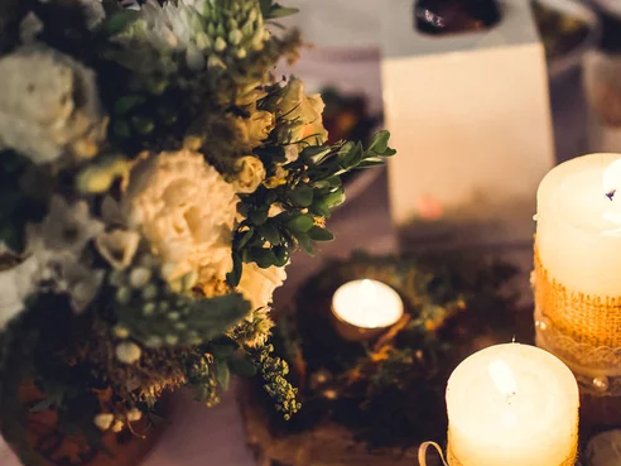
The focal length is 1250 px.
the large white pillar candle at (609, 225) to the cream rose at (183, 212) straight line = 24.1 cm
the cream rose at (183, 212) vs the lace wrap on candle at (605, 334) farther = The lace wrap on candle
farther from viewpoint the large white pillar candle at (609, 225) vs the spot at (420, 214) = The spot at (420, 214)
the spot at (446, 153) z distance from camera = 87.0 cm
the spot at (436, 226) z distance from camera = 89.7 cm
